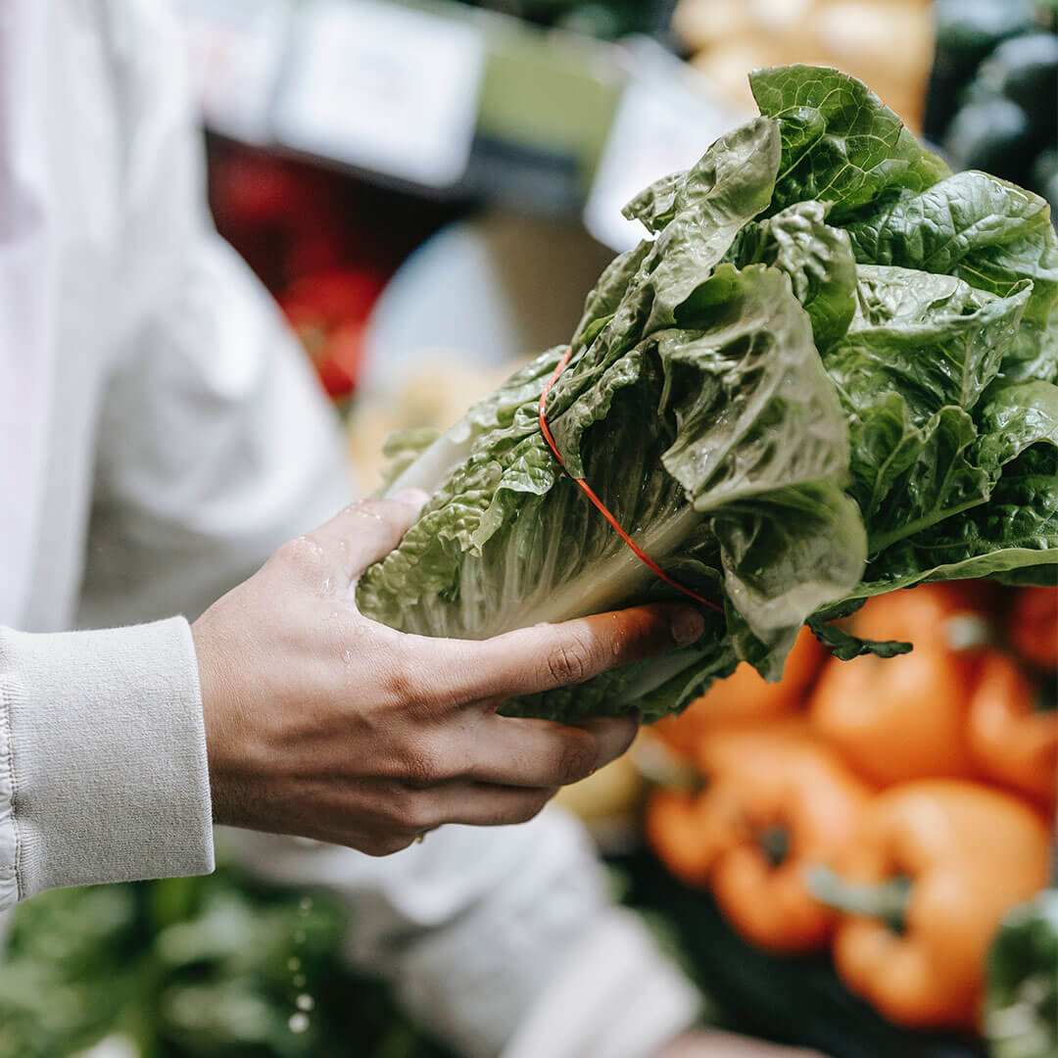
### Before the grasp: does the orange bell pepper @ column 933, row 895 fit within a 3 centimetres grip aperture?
Nope.

